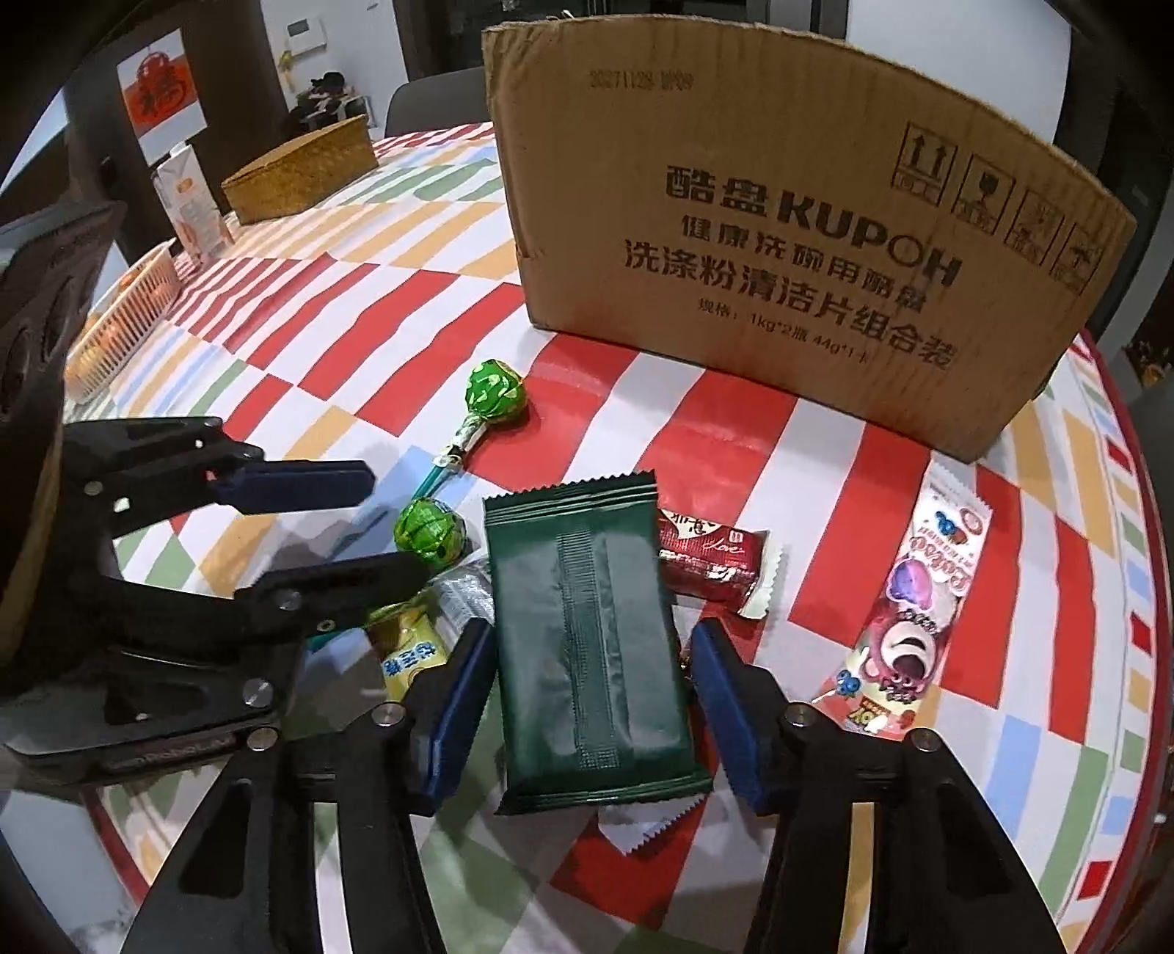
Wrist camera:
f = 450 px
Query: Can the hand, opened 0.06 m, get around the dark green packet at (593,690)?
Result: yes
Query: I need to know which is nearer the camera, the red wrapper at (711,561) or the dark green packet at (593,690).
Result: the dark green packet
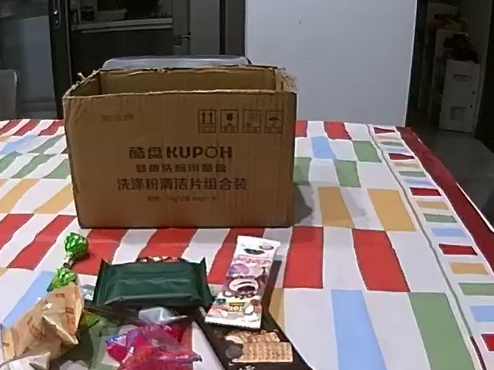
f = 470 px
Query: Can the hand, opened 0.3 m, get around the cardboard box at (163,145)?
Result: yes
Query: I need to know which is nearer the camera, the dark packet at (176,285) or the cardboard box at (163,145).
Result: the dark packet
